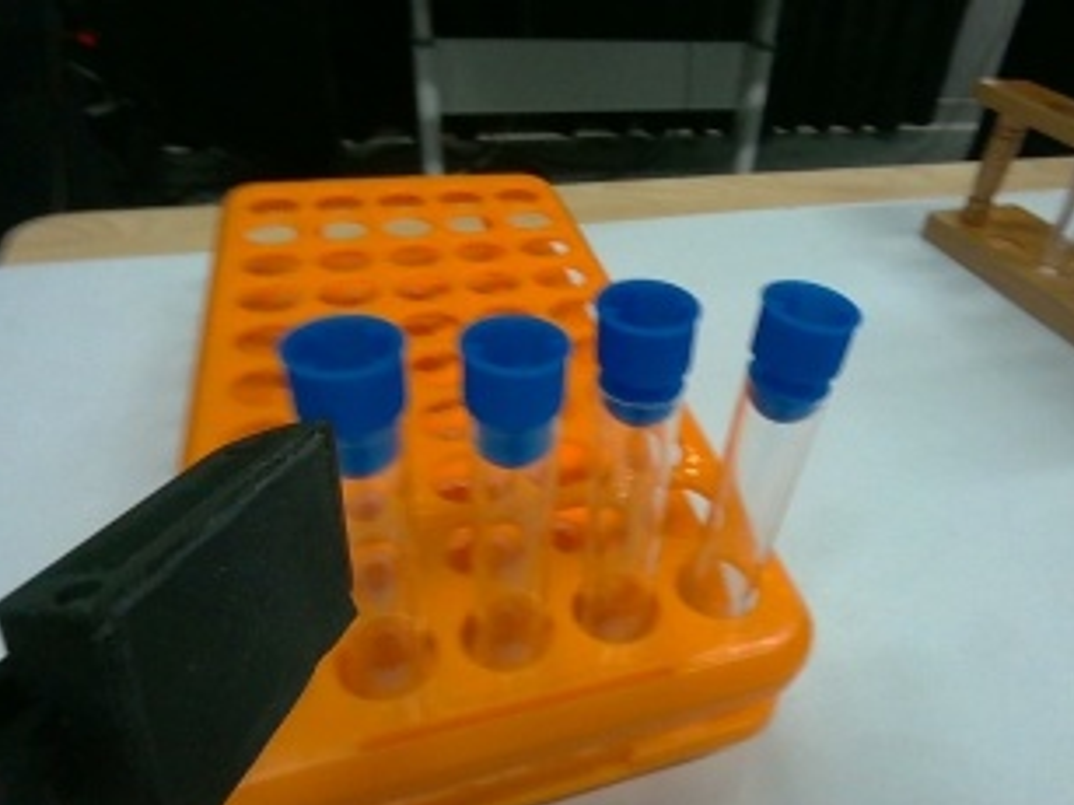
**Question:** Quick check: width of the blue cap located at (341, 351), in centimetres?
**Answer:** I'd put it at 1.4 cm.

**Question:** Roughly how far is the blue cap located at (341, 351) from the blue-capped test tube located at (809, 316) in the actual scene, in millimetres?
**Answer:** Just about 71 mm.

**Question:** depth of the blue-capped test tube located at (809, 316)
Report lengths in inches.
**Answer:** It's roughly 4.8 in from the lens.

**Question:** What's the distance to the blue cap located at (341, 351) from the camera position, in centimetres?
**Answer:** The depth is 10.4 cm.

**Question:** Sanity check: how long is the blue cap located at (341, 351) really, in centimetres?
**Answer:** That's around 2.1 cm.

